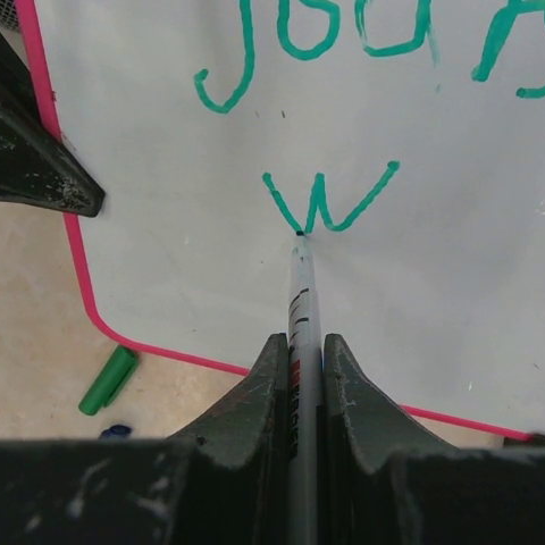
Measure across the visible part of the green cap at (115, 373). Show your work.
Physical size ≈ 4.3 cm
Edge pixels: (88, 415), (131, 350)
Size in the image = √((131 - 88)² + (415 - 350)²) = 78 px
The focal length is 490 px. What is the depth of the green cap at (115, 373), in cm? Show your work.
Distance from the camera = focal length × physical size / size in the image = 490 × 4.3 / 78 = 27.0 cm
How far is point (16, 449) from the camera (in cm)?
3.3
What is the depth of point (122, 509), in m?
0.030
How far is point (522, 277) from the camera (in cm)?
19.0
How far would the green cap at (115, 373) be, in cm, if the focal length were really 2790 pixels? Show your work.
Distance from the camera = focal length × physical size / size in the image = 2790 × 4.3 / 78 = 153.8 cm
